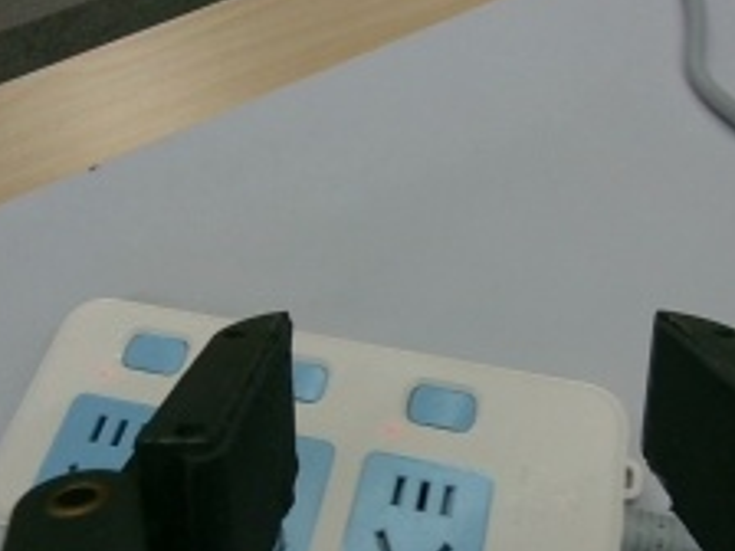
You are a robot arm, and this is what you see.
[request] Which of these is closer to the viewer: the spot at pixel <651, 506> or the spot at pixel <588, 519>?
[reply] The spot at pixel <588, 519>, I think.
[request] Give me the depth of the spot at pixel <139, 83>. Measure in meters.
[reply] Estimated at 0.352 m.
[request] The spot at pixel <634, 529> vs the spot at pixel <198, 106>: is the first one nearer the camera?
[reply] Yes
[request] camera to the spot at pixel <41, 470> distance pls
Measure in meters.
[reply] Close to 0.192 m.
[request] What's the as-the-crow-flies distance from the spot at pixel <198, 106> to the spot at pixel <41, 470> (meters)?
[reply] 0.197 m
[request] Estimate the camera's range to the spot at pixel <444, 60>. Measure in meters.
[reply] It's roughly 0.312 m from the lens.
